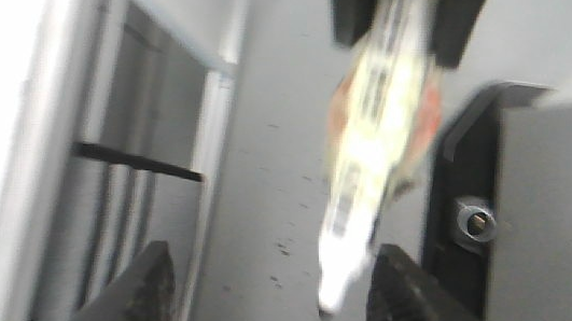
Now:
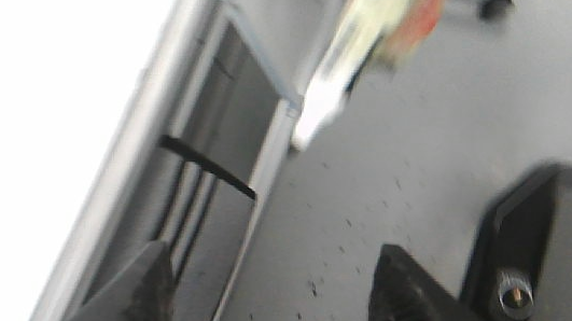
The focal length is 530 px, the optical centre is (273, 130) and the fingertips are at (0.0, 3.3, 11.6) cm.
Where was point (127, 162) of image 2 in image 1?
[28, 193]
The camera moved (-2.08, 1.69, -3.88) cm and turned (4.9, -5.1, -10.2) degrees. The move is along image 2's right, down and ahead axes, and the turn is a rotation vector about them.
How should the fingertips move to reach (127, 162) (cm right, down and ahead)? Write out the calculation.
Match in image 1: (28, 193)
Lens distortion: small
Corrected for the turn = (28, 193) rotated by (-4.9, 5.1, 10.2) degrees = (70, 197)
Shift in x = 70 - 127 = -57 px
Pixels from centre = 70 - 273 = -203 px
Depth = (focal length * move right - pixels from centre * move ahead) / shift = (530 * (-2.08) - (-203) * (-3.88)) / (-57) = (-1102.4 - 787.64) / (-57) = -1890.04 / (-57) = 33.2 cm
Right of the camera = (x - centre x) * depth / focal length = (127 - 273) * 33.2 / 530 = -9.1 cm
Down from the camera = (y - centre y) * depth / focal length = (162 - 130) * 33.2 / 530 = 2.0 cm
From the fingertips = (right, down, depth) - fingertips = (-9.1, 2.0, 33.2) - (0.0, 3.3, 11.6) = (-9.1, -1.3, 21.6) cm
Between the fingers? no
